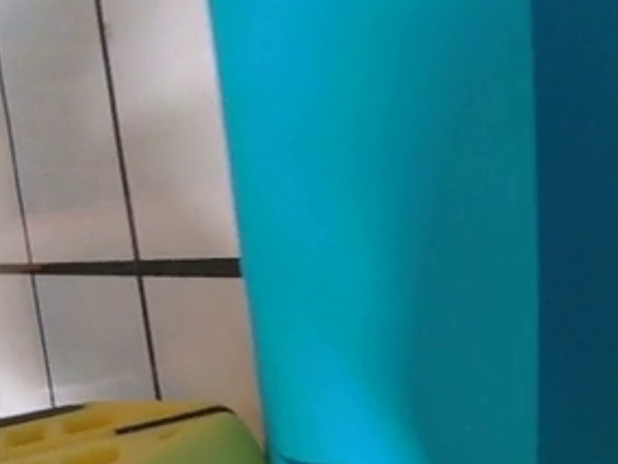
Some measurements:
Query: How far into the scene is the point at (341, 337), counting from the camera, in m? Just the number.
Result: 0.134
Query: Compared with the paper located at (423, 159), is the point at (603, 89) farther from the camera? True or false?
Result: false
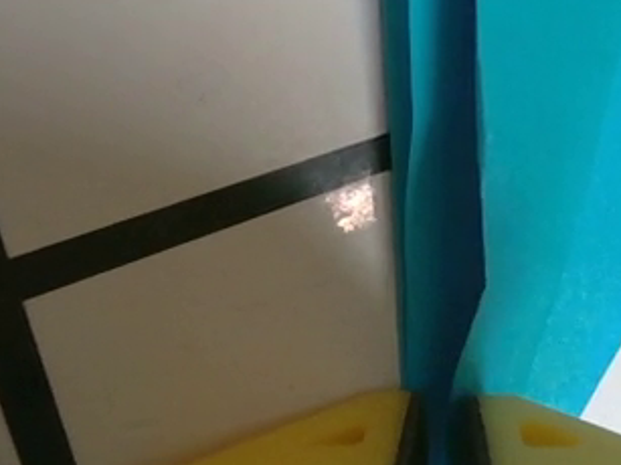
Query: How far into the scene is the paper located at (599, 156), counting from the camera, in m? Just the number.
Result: 0.093
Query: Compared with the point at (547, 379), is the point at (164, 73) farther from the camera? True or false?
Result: false
